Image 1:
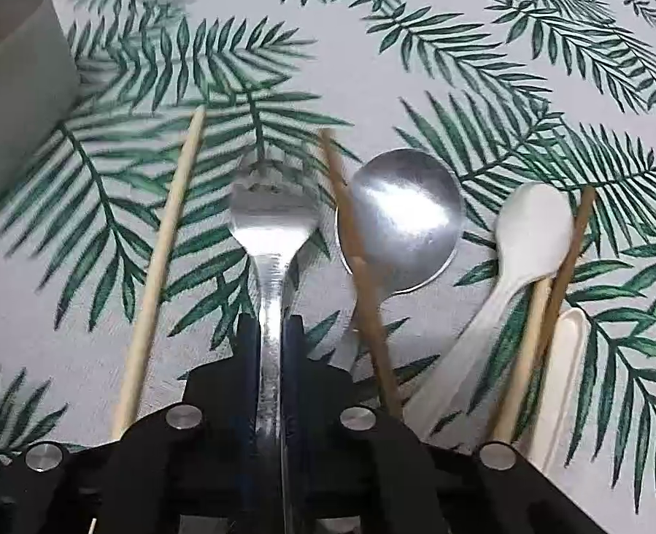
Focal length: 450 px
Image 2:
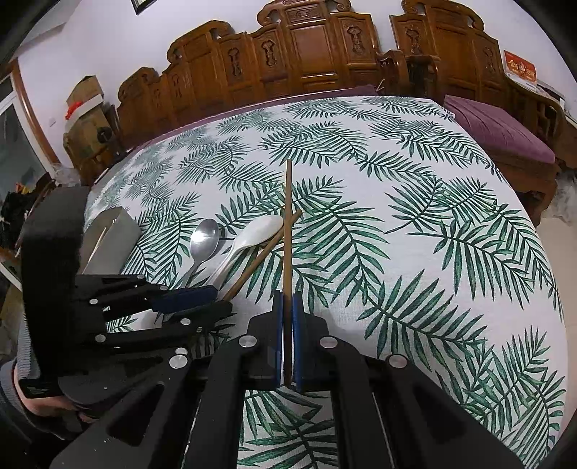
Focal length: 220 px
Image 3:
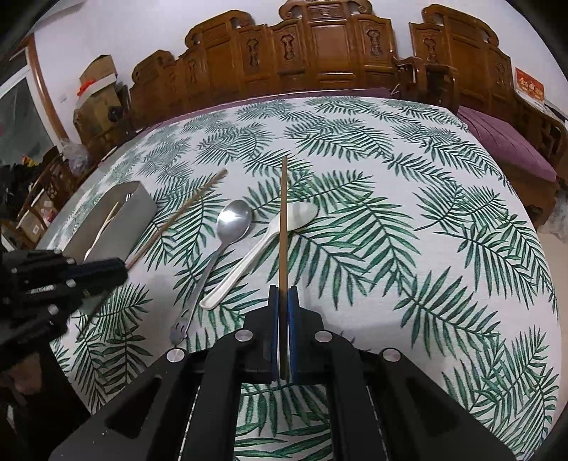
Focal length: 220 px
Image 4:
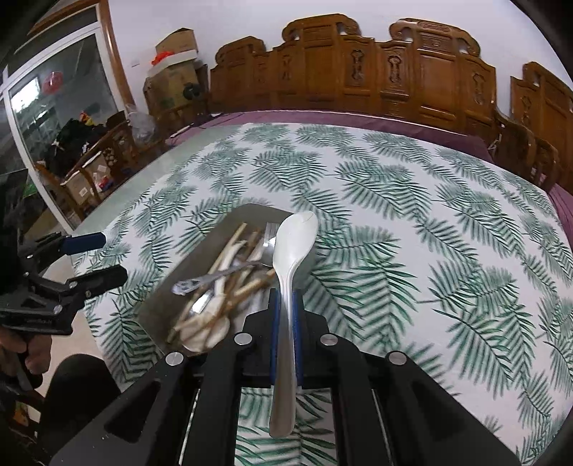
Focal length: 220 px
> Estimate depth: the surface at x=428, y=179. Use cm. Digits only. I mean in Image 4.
36.0
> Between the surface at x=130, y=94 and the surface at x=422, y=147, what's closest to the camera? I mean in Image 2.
surface at x=422, y=147
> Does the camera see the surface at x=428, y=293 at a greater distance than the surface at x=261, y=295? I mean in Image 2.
No
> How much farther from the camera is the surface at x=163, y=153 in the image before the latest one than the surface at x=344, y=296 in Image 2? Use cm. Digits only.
31.8
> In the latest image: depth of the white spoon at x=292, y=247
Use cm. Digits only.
14.2
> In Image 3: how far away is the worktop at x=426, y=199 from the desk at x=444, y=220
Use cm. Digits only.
3.6
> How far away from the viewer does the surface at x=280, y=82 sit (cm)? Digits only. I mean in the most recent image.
122.0
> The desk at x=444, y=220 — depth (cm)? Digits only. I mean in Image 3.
18.8
